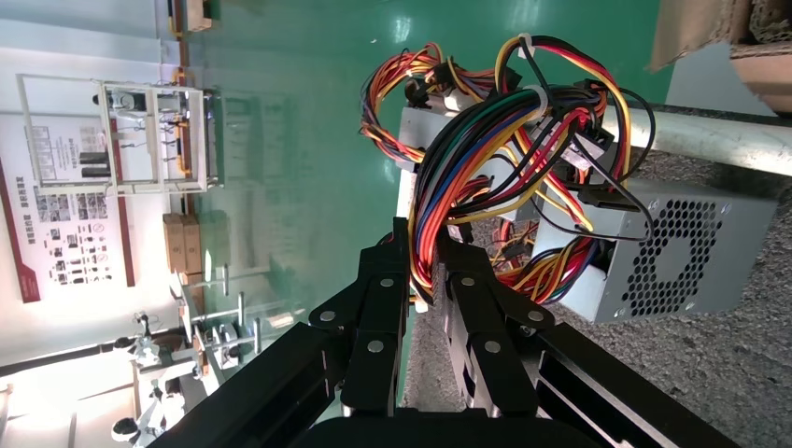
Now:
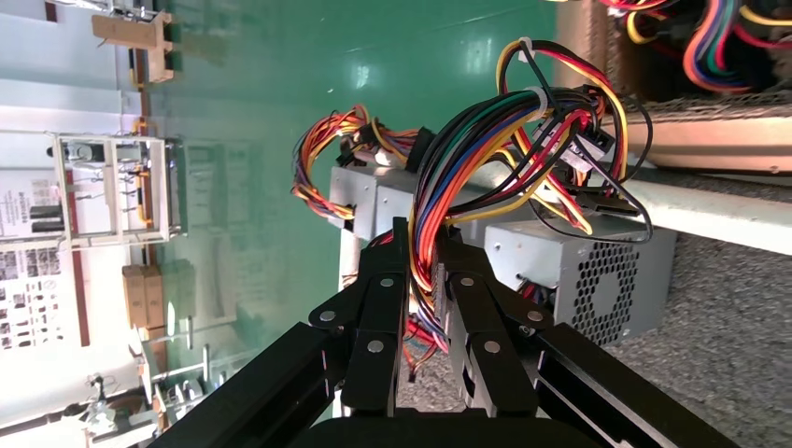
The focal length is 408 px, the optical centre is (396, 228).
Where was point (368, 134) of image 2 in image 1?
[443, 74]
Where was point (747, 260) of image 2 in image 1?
out of view
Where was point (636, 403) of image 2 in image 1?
on the gripper
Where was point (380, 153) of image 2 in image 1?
[451, 96]
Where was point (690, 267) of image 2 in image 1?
out of view
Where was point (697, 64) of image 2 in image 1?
out of view
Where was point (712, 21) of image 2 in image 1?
out of view
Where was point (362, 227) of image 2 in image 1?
hidden
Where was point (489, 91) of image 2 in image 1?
hidden
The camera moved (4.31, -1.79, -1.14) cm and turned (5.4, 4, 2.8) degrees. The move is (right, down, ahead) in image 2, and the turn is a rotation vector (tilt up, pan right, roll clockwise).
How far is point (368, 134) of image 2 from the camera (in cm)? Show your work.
Same point in image 1: (443, 74)
Lens distortion: small
Corrected for the turn = (443, 74) rotated by (-5.4, -4, -2.8) degrees = (407, 116)
Disparity in x = 407 - 368 = 39 px
Pixels from centre = 407 - 396 = 11 px
Depth = (focal length * move right - pixels from centre * move ahead) / disparity = (408 * 4.31 - 11 * (-1.14)) / 39 = (1758.48 - (-12.54)) / 39 = 1771.02 / 39 = 45.4 cm
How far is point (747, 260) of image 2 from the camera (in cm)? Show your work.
Same point in image 1: out of view, so can't triangulate
Depth ≈ 30.8 cm
